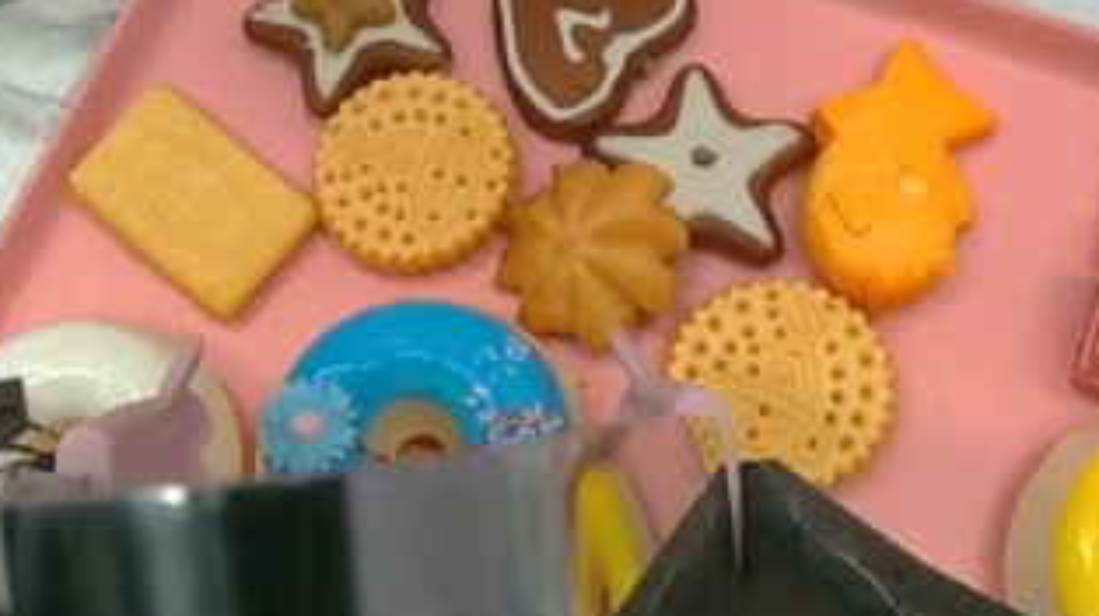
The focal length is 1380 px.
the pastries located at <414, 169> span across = 49 mm
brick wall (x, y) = not in frame
